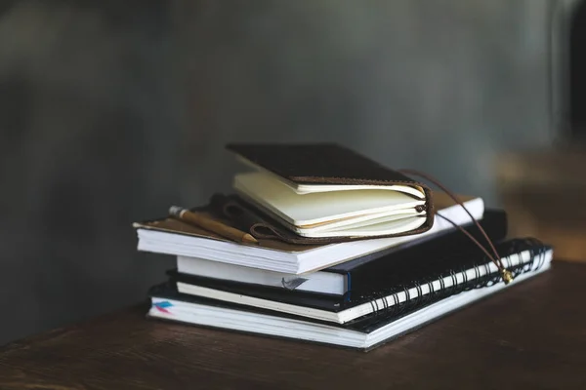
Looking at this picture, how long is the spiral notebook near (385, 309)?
8.9 inches.
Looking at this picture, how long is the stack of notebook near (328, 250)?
9.0 inches.
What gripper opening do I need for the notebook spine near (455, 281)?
0.5 inches.
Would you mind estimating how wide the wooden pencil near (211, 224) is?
0.3 inches.
